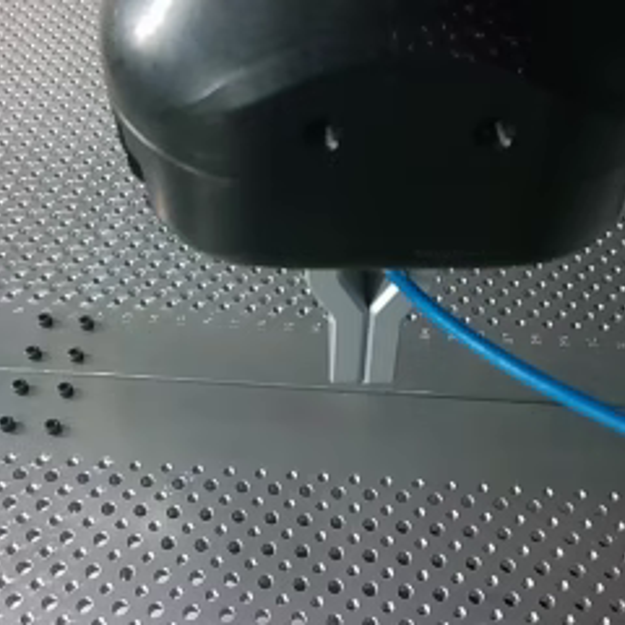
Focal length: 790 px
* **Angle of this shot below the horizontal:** 48°
